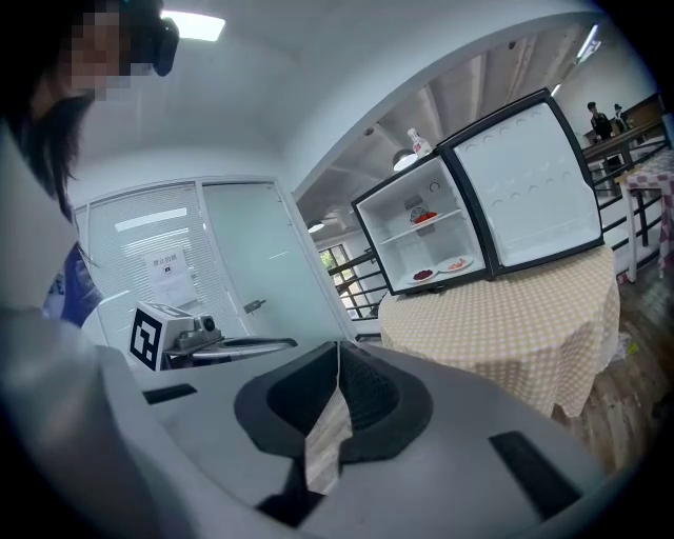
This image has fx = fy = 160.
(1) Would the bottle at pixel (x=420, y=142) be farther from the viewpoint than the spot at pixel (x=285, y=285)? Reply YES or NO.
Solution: NO
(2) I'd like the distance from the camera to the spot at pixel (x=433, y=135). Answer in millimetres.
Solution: Approximately 3042 millimetres
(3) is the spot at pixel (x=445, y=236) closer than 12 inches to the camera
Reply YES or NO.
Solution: NO
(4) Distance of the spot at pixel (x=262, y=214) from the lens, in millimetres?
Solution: Approximately 1665 millimetres
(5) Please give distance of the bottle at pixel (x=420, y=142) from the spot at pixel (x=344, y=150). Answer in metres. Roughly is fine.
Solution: Approximately 1.32 metres
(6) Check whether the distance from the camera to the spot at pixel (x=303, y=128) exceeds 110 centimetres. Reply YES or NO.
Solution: YES
